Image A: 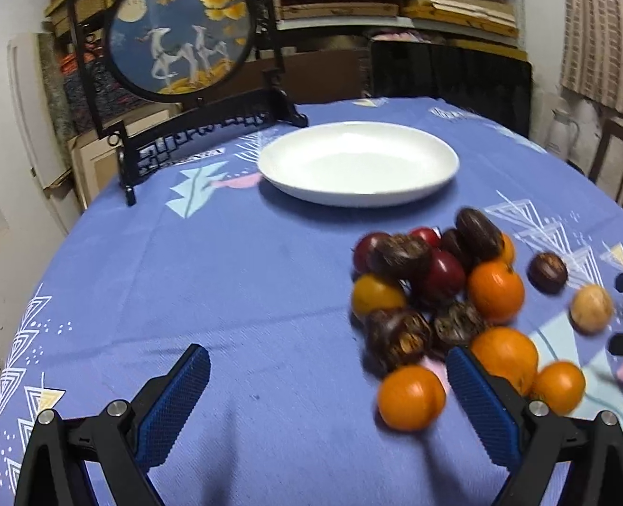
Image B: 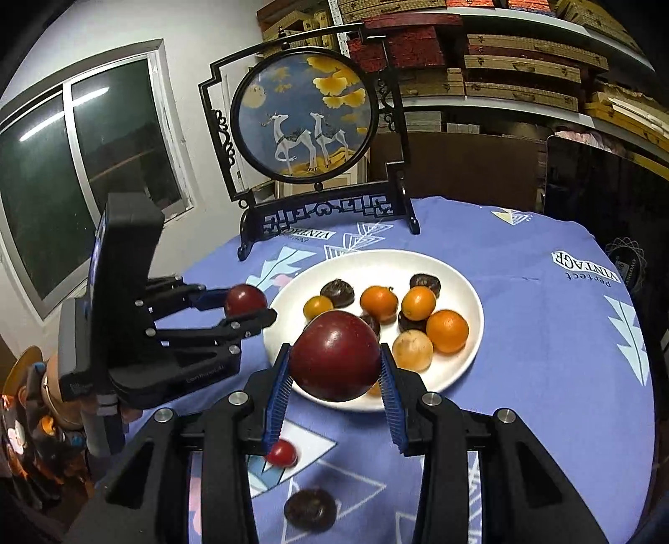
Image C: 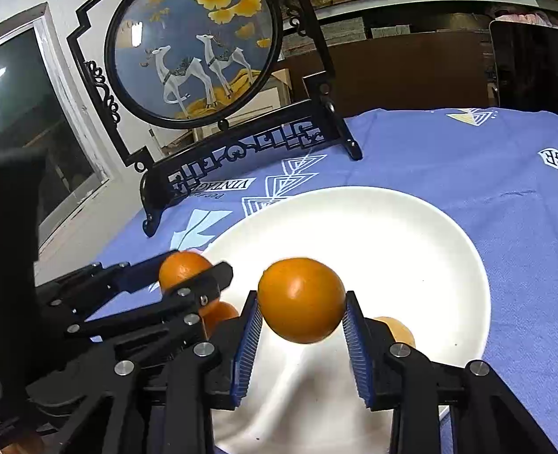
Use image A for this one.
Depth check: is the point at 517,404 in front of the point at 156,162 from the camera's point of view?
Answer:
yes
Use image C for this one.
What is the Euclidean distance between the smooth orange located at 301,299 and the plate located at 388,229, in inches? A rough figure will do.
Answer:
roughly 7 in
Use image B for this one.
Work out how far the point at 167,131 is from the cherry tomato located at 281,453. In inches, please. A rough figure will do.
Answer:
roughly 61 in
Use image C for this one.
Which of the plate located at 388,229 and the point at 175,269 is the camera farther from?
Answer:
the plate located at 388,229
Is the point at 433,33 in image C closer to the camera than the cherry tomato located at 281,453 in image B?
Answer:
no
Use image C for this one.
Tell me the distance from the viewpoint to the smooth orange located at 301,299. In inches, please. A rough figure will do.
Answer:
roughly 4 in
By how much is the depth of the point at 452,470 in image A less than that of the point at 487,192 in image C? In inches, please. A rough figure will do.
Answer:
5 in
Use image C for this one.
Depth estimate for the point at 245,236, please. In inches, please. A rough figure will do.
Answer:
roughly 11 in
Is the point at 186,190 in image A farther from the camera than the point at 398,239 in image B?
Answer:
no
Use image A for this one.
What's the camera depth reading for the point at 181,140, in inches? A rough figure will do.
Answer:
roughly 19 in
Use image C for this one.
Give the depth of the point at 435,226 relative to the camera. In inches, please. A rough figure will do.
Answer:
roughly 8 in
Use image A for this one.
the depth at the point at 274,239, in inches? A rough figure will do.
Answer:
roughly 11 in
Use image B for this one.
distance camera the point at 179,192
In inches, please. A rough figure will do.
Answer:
roughly 48 in
